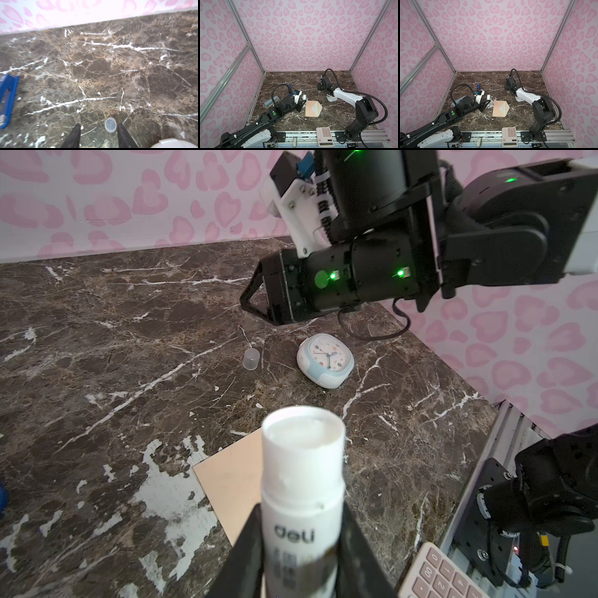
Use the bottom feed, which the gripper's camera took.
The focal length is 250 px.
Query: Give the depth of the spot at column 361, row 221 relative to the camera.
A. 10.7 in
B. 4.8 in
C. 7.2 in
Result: C
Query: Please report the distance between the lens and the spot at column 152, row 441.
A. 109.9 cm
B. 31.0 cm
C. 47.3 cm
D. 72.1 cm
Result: B
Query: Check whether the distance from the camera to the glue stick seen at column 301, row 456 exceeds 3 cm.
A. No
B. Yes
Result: B
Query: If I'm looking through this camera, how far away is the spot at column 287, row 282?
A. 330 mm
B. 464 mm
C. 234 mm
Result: C
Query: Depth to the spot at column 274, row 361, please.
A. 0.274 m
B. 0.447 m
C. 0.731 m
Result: B
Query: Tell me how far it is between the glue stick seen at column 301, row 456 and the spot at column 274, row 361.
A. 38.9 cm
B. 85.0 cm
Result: A
